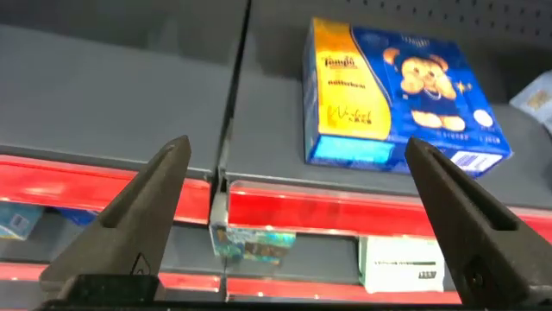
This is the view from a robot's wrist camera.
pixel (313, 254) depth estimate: 622 mm
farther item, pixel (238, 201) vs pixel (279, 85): pixel (279, 85)
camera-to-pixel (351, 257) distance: 627 mm
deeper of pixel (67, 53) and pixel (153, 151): pixel (67, 53)
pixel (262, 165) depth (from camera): 243 mm
